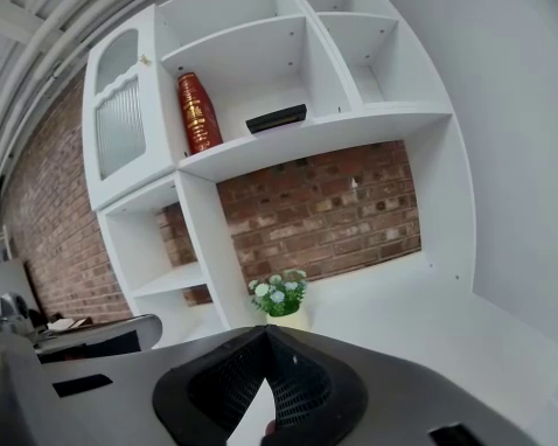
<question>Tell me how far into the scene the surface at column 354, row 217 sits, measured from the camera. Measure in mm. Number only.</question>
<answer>645</answer>
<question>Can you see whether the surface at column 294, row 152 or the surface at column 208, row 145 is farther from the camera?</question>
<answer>surface at column 294, row 152</answer>
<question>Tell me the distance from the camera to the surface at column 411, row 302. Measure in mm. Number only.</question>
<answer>429</answer>
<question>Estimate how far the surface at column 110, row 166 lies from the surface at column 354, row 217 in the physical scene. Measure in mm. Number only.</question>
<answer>800</answer>
